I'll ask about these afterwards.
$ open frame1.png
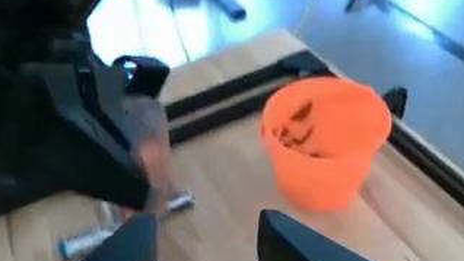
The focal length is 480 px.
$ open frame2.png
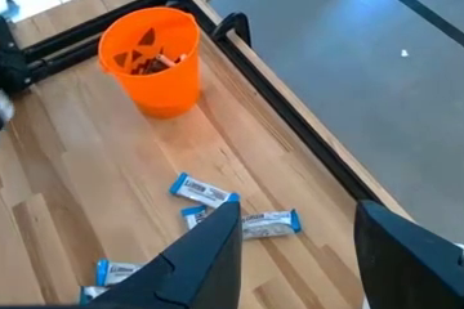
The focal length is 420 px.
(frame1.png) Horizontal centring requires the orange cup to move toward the left.
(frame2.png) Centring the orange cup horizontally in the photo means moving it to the right.
